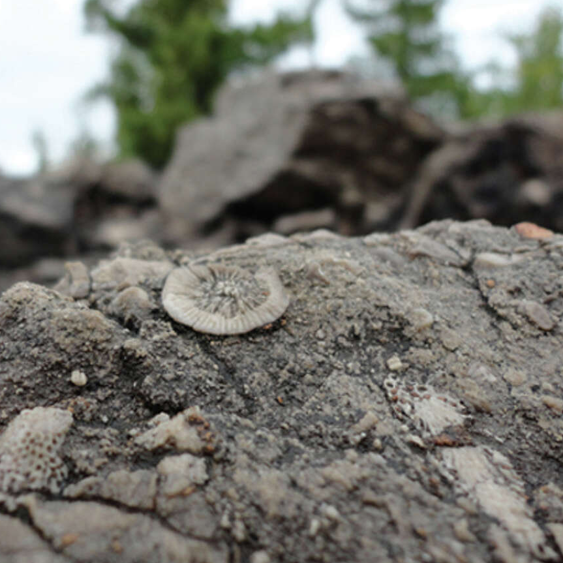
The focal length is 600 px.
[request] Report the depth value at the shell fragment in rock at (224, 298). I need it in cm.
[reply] The depth is 7.1 cm.
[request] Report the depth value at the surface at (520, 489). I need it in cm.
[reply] The depth is 6.2 cm.
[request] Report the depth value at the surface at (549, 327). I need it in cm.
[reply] The depth is 7.1 cm.
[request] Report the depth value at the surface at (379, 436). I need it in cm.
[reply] The depth is 6.4 cm.
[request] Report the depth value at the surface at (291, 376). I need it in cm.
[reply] The depth is 6.8 cm.
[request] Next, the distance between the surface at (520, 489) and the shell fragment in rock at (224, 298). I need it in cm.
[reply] Best guess: 3.7 cm.
